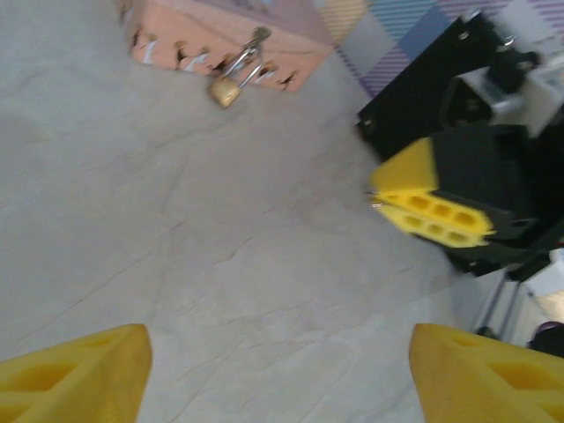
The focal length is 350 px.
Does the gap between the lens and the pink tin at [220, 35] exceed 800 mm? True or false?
false
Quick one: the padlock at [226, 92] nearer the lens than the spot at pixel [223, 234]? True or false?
false
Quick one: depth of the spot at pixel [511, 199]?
164 mm
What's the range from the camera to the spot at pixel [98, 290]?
236 mm
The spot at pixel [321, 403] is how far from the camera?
286 mm
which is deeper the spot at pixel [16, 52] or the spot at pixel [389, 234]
the spot at pixel [389, 234]
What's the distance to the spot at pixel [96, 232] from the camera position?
254 mm
